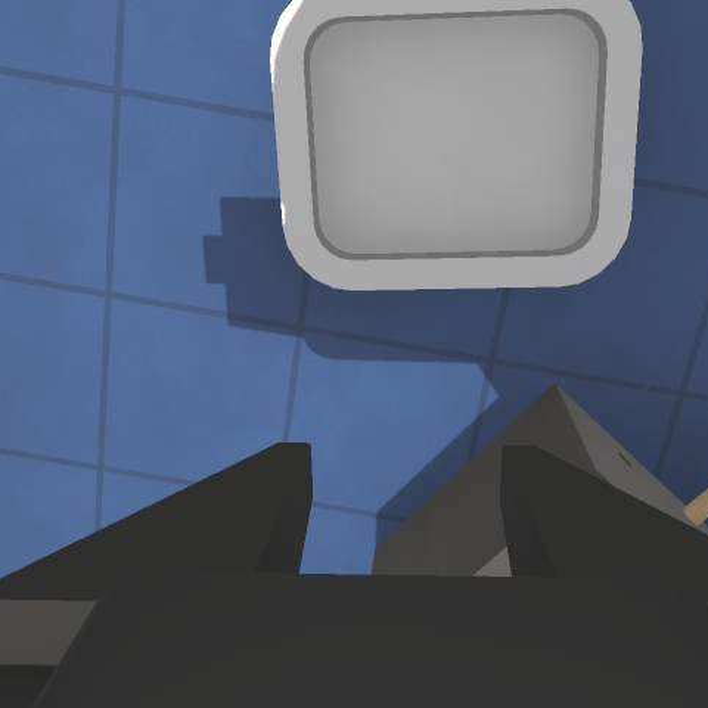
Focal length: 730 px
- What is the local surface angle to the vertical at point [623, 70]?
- 90°
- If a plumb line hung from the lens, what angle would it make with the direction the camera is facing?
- 19°
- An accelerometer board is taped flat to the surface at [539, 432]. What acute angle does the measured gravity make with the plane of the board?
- 0°
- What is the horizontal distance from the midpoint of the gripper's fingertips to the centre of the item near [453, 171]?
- 57 millimetres
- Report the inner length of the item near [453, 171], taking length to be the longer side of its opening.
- 61 millimetres
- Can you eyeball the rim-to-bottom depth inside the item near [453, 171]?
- 8 millimetres
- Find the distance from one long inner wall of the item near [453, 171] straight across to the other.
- 49 millimetres
